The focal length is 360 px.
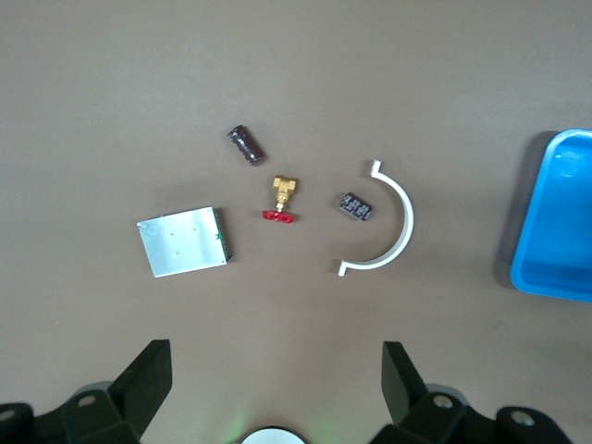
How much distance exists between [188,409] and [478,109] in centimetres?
75.4

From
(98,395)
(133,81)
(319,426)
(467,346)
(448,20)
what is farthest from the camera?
(319,426)

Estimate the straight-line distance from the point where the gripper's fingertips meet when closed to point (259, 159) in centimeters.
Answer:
44.3

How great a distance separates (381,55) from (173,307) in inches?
21.90

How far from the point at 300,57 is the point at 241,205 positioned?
25.3 cm

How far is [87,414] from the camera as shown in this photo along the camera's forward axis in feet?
0.322

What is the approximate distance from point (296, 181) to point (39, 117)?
44.1cm

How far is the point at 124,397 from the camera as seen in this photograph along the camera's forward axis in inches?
4.50

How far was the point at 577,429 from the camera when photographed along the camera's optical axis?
26.40 inches

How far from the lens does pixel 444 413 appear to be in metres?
0.100

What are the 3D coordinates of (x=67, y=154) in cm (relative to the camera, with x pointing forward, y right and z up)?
(60.3, -39.2, 12.1)

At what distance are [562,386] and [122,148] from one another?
2.917 ft

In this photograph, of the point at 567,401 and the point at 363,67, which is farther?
the point at 567,401

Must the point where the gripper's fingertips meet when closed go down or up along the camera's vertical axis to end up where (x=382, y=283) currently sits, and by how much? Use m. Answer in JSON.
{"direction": "down", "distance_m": 0.038}

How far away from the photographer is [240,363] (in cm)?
67.7

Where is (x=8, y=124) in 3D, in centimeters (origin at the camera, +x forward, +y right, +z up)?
(59.6, -48.7, 17.0)

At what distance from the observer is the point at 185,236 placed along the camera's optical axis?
0.586m

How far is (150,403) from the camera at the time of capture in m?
0.131

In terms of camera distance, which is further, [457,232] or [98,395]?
[457,232]

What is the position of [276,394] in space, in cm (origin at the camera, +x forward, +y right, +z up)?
(68.8, -4.4, -32.5)

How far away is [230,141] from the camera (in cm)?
58.5

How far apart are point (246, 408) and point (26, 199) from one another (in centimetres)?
55.7

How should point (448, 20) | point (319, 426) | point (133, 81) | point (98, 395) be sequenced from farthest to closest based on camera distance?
1. point (319, 426)
2. point (133, 81)
3. point (448, 20)
4. point (98, 395)

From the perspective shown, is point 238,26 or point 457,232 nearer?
point 238,26

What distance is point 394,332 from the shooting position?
2.120 feet

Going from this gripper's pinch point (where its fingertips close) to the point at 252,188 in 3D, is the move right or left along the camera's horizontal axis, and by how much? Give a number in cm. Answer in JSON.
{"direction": "left", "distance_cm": 6.6}

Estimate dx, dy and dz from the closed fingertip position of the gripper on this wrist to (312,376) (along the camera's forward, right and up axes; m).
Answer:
(0.511, 0.035, -0.221)
